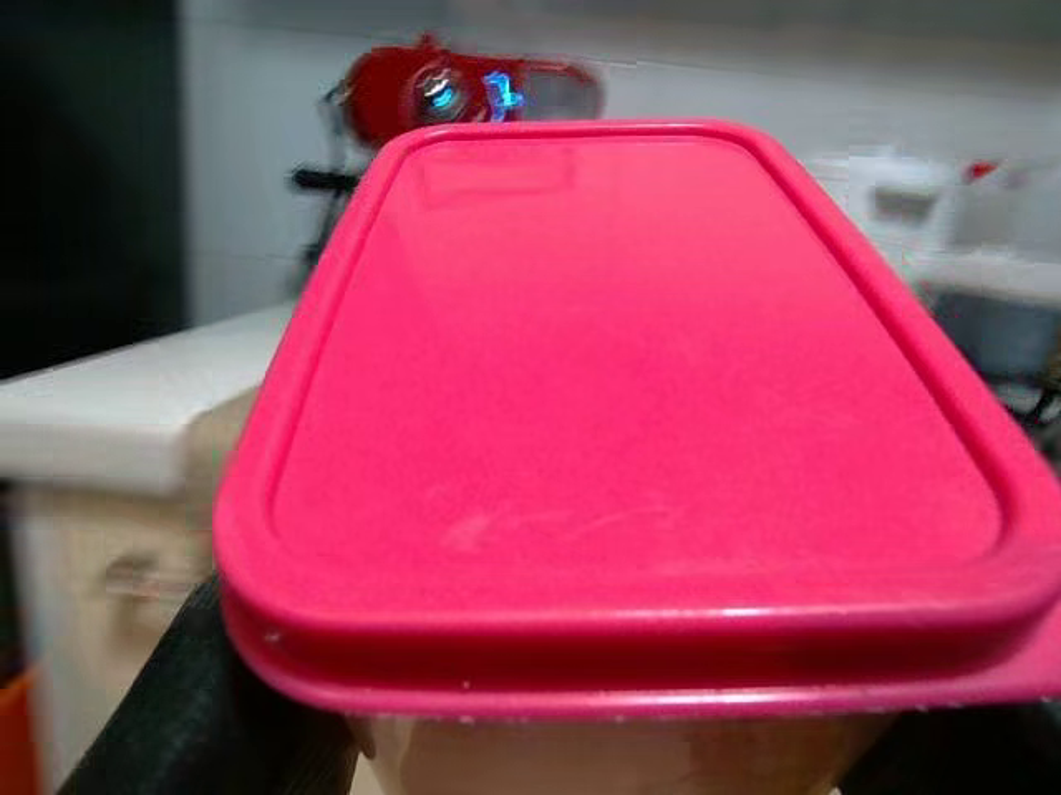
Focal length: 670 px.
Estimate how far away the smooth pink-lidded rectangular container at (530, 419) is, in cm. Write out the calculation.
Actual size ≈ 6.8 cm
Endpoints: (249, 419), (1012, 419)
Size in pixels = 1012 - 249 = 763 px
Depth = focal length · actual size / size in pixels = 670 · 6.8 / 763 = 6.0 cm
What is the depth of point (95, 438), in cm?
35.6
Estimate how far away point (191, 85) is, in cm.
86.8
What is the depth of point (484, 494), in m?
0.06
